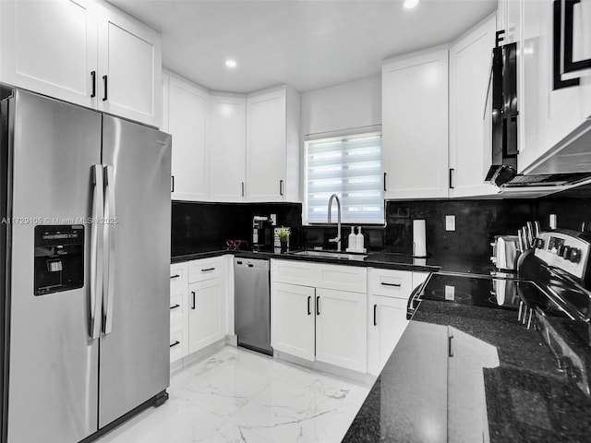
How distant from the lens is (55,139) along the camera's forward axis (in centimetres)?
145

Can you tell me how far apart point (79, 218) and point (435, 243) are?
2.46 meters

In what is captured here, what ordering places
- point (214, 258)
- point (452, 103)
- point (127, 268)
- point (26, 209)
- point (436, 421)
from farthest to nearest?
point (214, 258), point (452, 103), point (127, 268), point (26, 209), point (436, 421)

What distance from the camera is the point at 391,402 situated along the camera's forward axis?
50cm

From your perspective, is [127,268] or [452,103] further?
[452,103]

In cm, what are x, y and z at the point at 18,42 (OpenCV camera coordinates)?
(-131, -84, 146)

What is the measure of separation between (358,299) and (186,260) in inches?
55.1

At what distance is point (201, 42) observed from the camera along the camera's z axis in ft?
7.48

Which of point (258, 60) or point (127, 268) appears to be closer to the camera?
point (127, 268)

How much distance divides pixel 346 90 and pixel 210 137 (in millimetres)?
1416

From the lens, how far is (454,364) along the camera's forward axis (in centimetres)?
65

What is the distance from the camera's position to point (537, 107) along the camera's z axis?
0.61 meters

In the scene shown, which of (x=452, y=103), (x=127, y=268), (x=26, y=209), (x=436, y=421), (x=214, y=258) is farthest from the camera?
(x=214, y=258)

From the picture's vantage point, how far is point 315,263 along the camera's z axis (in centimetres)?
248

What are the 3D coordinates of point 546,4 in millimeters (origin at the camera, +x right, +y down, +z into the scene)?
(426, -369, 523)

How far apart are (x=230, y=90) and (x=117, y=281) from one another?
7.18 feet

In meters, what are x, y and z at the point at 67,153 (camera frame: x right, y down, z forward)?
(-1.10, -0.33, 1.49)

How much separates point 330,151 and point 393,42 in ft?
3.71

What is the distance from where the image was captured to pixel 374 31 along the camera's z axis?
7.03 feet

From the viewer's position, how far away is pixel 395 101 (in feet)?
8.04

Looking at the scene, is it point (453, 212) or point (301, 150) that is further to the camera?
point (301, 150)

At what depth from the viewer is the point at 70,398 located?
1514mm

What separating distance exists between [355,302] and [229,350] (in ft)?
4.48
